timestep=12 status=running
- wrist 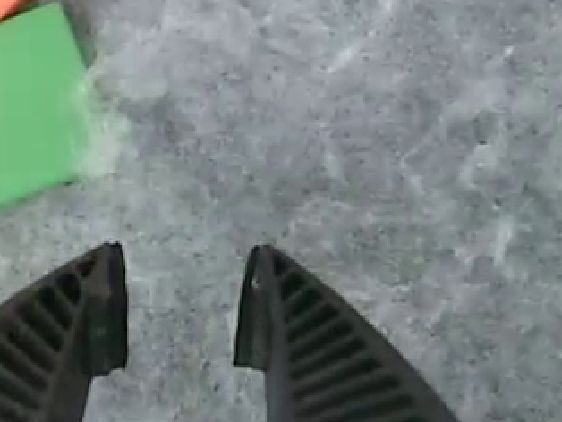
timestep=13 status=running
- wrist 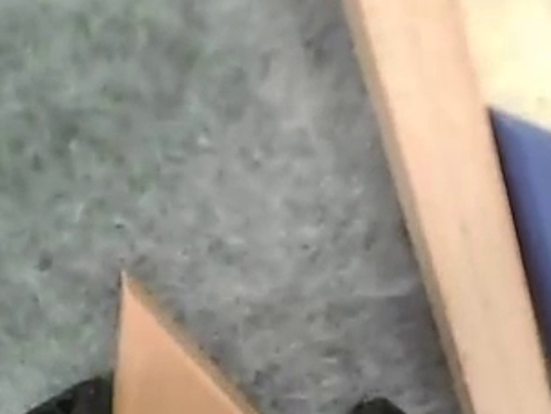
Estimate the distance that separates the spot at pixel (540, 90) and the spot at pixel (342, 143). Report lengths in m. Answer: 0.024 metres
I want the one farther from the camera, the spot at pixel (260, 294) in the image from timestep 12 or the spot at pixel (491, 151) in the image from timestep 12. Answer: The spot at pixel (491, 151) in the image from timestep 12
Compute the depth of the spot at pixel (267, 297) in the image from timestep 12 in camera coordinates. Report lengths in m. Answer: 0.116 metres
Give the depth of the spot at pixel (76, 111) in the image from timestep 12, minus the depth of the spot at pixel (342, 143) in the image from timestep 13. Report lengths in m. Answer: 0.055 metres
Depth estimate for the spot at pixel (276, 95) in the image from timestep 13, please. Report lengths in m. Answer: 0.102 metres
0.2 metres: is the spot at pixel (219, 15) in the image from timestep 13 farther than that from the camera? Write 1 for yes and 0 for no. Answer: 0
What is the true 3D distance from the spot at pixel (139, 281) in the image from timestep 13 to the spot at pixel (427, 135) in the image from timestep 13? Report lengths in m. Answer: 0.041 metres
